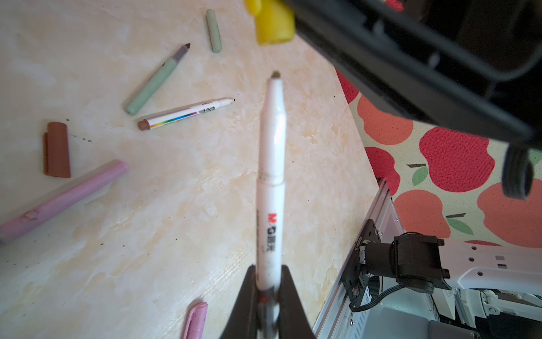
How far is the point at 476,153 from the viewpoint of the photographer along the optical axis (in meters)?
0.48

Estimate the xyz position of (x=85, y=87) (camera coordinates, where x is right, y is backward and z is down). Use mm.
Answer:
(-166, -174, -67)

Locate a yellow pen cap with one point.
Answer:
[274, 23]

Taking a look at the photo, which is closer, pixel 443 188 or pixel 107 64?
pixel 107 64

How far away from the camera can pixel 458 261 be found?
11.97 inches

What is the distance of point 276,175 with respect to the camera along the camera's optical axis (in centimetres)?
6.4

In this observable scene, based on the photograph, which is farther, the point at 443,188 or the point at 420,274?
the point at 443,188

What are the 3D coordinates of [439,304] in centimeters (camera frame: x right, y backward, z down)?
(65.5, -72.1, 49.2)

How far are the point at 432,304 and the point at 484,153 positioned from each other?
56.5cm

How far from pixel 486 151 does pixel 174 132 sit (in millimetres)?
700

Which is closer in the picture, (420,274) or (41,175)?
(41,175)

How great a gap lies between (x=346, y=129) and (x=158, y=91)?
1.517 ft

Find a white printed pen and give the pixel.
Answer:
(271, 176)

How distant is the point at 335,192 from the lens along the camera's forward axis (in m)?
0.42

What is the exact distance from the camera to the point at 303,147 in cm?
37.7

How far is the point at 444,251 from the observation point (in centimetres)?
32.0

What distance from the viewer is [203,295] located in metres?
0.20

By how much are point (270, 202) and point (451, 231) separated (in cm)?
78.6

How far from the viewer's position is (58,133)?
0.494 feet
